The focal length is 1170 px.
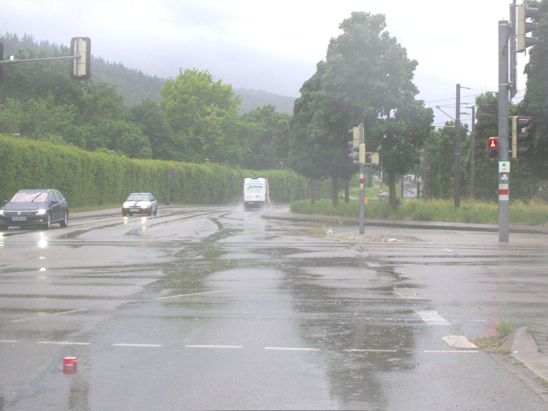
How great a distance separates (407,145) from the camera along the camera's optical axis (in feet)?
173

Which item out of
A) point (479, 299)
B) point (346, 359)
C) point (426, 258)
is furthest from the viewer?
point (426, 258)

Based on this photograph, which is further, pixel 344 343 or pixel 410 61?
pixel 410 61

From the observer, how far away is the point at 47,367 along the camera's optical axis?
31.3 ft

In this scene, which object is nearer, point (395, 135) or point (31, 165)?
point (395, 135)

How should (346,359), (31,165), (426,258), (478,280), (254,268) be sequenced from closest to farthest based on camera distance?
1. (346,359)
2. (478,280)
3. (254,268)
4. (426,258)
5. (31,165)

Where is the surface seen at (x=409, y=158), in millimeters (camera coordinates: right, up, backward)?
(6221, 2162, -53868)

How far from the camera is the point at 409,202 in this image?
55669mm

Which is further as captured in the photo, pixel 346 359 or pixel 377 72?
pixel 377 72

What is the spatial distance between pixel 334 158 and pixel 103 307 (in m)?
50.0

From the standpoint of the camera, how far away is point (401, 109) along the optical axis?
182 ft

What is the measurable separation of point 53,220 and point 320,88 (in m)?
25.8

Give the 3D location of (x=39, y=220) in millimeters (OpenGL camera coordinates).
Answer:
(-8467, -519, -42425)

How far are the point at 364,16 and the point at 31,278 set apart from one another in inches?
1530

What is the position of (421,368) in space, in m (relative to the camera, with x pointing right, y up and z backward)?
(1.21, -1.32, -9.60)

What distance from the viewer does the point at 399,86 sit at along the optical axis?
5279cm

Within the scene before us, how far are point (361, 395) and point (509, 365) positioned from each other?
6.92ft

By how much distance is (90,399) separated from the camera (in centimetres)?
802

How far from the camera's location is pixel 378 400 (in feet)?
27.0

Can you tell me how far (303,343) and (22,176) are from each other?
5006cm

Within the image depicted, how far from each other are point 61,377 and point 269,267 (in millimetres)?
10979

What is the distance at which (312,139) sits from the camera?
64512 mm

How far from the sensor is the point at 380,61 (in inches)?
2087
